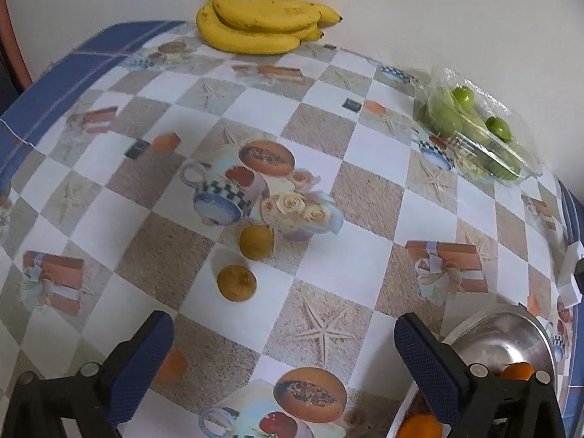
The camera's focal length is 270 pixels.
[INFO] required jaw opening for the small yellow-brown fruit at (x=237, y=282): 1 inch.
